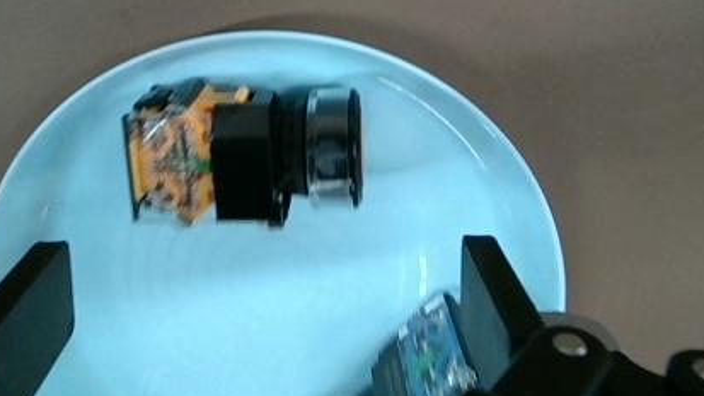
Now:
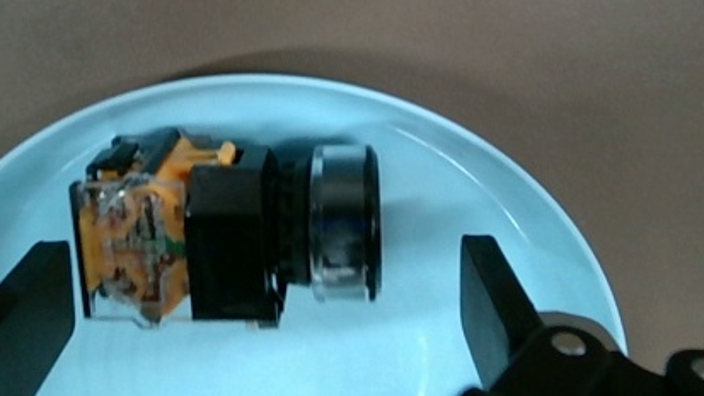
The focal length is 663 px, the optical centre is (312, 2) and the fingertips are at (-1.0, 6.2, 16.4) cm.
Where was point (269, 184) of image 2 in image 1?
[275, 118]
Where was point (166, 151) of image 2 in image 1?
[194, 93]
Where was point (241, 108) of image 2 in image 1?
[253, 60]
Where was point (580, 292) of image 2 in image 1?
[525, 210]
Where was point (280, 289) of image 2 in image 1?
[284, 200]
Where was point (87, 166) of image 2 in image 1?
[133, 104]
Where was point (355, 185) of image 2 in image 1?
[341, 117]
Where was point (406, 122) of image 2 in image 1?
[386, 72]
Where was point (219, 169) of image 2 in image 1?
[235, 106]
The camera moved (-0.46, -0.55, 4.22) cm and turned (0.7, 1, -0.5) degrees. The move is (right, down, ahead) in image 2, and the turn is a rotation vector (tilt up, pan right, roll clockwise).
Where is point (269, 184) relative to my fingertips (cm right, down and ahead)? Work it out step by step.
Same point in image 1: (275, 118)
Lens distortion: small
Without the rotation = (275, 118) rotated by (-0.7, -1, 0.5) degrees = (262, 126)
Parallax in y = 126 - 184 = -58 px
Pixels from centre = 126 - 2 = 124 px
Depth = (focal length · move down - pixels from centre · move ahead) / parallax = (663 · (-0.55) - 124 · 4.22) / (-58) = (-364.65 - 523.28) / (-58) = -887.93 / (-58) = 15.3 cm
Right of the camera = (x - centre x) · depth / focal length = (269 - 312) · 15.3 / 663 = -1.0 cm
Down from the camera = (y - centre y) · depth / focal length = (184 - 2) · 15.3 / 663 = 4.2 cm
Offset = (right, down, depth) - fingertips = (-1.0, 4.2, 15.3) - (-1.0, 6.2, 16.4) = (0.0, -2.0, -1.1) cm
Between the fingers? no
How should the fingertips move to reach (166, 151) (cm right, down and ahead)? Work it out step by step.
Same point in image 1: (194, 93)
Lens distortion: small
Without the rotation = (194, 93) rotated by (-0.7, -1, 0.5) degrees = (181, 100)
Parallax in y = 100 - 151 = -51 px
Pixels from centre = 100 - 2 = 98 px
Depth = (focal length · move down - pixels from centre · move ahead) / parallax = (663 · (-0.55) - 98 · 4.22) / (-51) = (-364.65 - 413.56) / (-51) = -778.21 / (-51) = 15.3 cm
Right of the camera = (x - centre x) · depth / focal length = (166 - 312) · 15.3 / 663 = -3.4 cm
Down from the camera = (y - centre y) · depth / focal length = (151 - 2) · 15.3 / 663 = 3.4 cm
Offset = (right, down, depth) - fingertips = (-3.4, 3.4, 15.3) - (-1.0, 6.2, 16.4) = (-2.4, -2.8, -1.1) cm
Between the fingers? no
